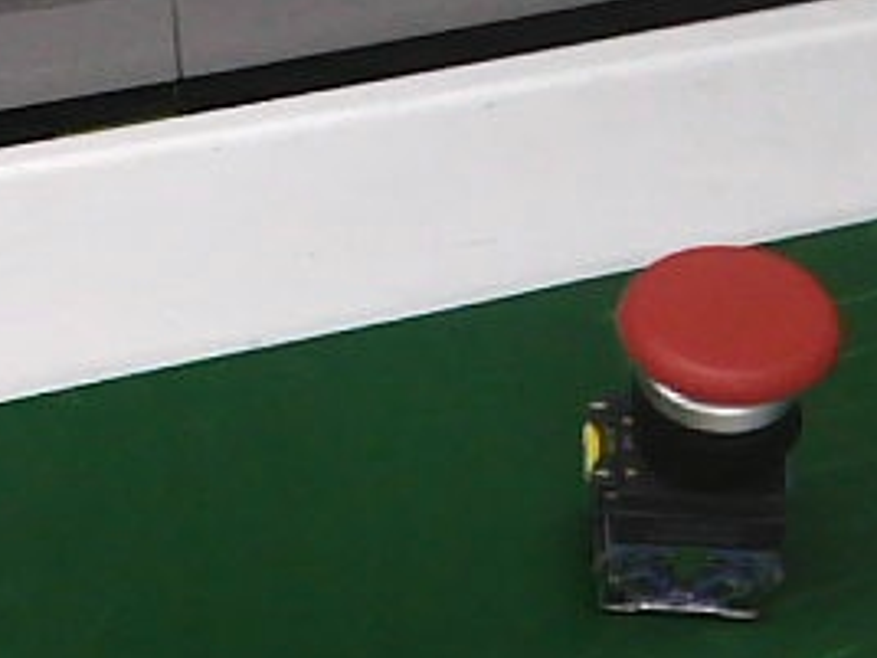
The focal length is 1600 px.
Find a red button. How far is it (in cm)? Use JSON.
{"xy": [731, 335], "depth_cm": 28.8}
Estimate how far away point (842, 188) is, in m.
0.513
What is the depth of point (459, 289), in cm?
49.8
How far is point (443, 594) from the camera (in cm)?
34.4
